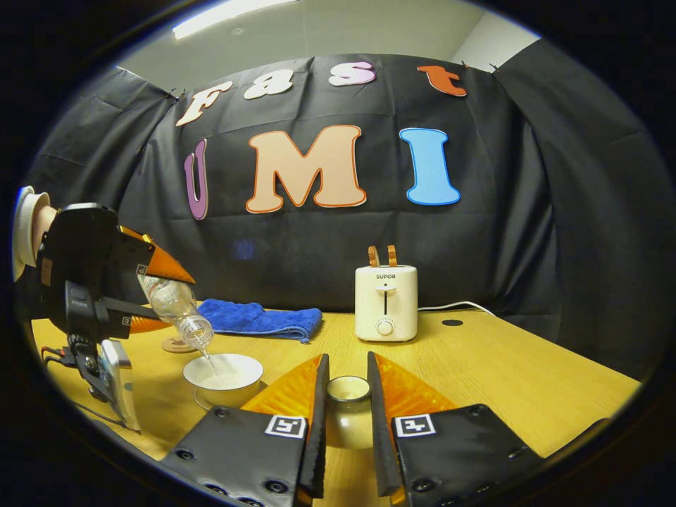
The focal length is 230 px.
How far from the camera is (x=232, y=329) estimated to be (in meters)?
0.458

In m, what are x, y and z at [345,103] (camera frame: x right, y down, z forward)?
(0.017, -0.641, 0.674)

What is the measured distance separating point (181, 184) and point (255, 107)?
1.563 ft

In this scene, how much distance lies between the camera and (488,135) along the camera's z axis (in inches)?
22.05

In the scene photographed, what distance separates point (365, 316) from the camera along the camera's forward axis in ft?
1.430

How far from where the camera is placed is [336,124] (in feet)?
2.206

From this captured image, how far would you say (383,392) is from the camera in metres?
0.088

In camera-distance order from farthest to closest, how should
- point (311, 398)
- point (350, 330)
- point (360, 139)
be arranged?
point (360, 139) → point (350, 330) → point (311, 398)

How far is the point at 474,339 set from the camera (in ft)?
1.227

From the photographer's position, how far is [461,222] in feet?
1.940

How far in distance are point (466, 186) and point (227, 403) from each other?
2.543ft

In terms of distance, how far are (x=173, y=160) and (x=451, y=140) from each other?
3.785 feet

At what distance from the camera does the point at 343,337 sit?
47.9 centimetres

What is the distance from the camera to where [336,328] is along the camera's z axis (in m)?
0.550

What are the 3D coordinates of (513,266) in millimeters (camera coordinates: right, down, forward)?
(523, 41, 527)

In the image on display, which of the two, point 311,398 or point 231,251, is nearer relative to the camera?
point 311,398

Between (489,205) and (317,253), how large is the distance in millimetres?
563

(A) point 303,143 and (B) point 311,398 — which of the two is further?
(A) point 303,143

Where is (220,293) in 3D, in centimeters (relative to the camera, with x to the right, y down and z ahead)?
(-44.4, 16.8, 75.4)

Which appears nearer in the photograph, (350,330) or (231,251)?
(350,330)

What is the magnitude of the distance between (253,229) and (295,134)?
40.9cm

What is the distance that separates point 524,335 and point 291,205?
75.0 cm

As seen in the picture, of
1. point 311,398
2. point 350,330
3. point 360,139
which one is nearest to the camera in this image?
point 311,398
